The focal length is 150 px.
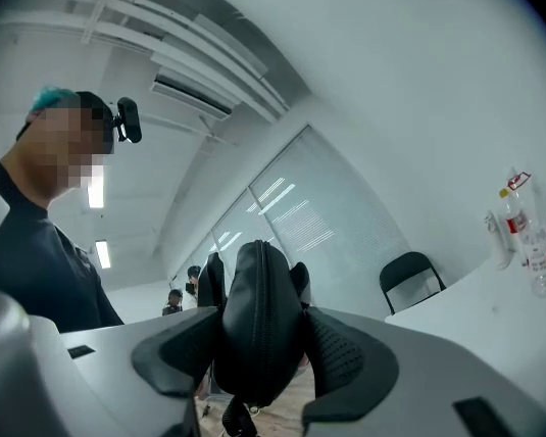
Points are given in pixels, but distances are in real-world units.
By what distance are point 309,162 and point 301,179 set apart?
200mm

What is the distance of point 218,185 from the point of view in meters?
2.498

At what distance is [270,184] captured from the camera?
1.934 meters

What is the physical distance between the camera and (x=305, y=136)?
1.668 meters

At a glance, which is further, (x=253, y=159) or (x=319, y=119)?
(x=253, y=159)

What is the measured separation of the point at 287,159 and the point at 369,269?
1475 mm

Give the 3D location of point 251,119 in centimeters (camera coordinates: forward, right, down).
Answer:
(209.6, -29.8, -147.0)

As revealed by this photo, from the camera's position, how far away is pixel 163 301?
11.888ft

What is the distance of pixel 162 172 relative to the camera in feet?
7.599

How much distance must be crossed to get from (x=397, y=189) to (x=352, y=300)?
44.58 inches

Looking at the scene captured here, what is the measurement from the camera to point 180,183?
8.893ft

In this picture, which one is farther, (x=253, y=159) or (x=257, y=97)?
(x=253, y=159)

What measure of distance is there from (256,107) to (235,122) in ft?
2.832

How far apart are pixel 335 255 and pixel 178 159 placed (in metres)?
2.772

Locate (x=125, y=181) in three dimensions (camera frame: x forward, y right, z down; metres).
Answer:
(1.953, -2.489, -0.699)

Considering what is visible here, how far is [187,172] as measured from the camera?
2787 millimetres

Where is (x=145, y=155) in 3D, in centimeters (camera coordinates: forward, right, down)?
(189.6, -196.2, -103.2)

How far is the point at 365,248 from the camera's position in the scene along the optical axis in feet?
4.329

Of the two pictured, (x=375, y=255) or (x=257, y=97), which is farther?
(x=257, y=97)

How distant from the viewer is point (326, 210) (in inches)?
60.99

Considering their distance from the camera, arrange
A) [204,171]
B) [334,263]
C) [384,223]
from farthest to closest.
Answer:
1. [204,171]
2. [334,263]
3. [384,223]

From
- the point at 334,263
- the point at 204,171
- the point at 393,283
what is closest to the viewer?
the point at 393,283

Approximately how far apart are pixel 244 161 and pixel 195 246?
1988 millimetres
